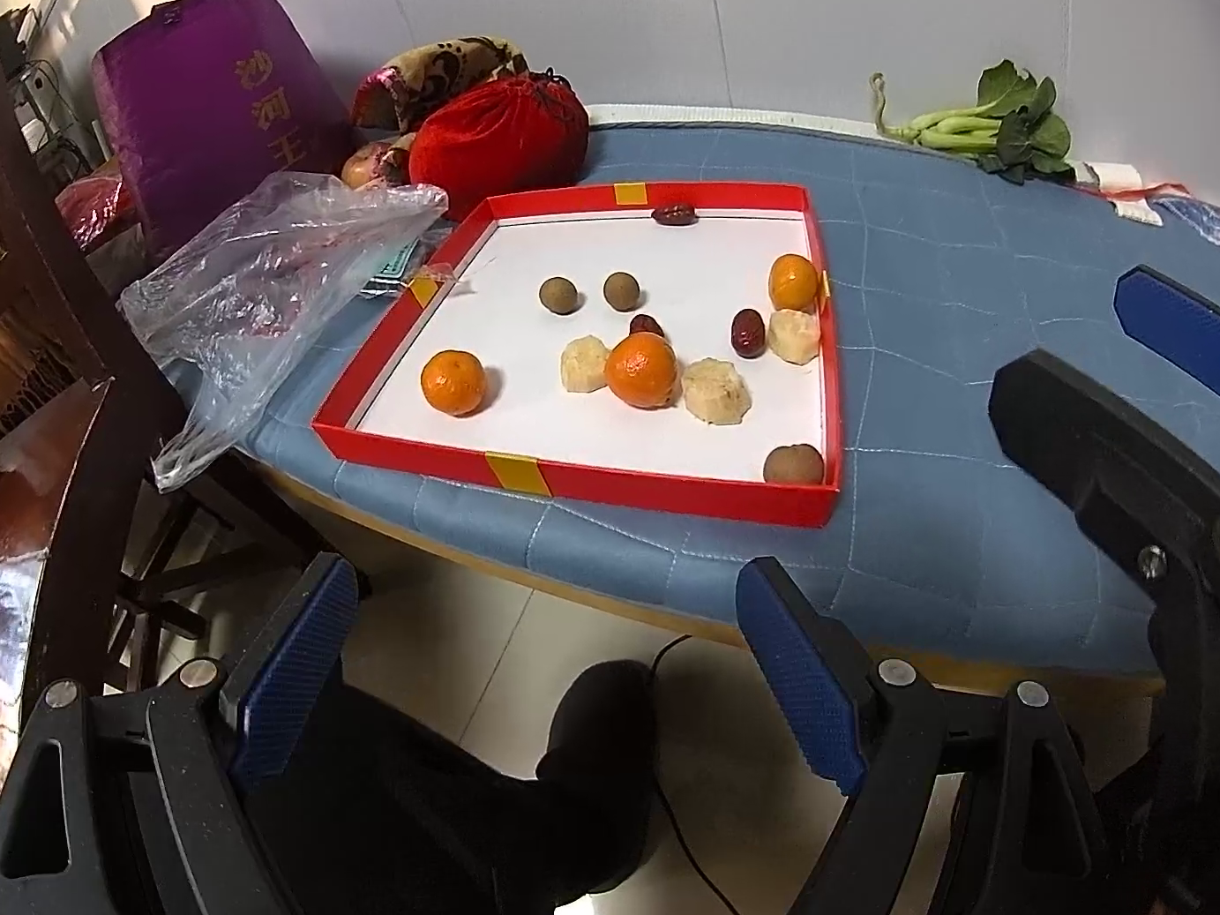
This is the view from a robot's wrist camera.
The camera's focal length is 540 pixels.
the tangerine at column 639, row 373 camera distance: 243 millimetres
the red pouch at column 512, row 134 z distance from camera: 409 millimetres
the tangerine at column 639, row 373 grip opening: 33 millimetres
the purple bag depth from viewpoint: 376 millimetres
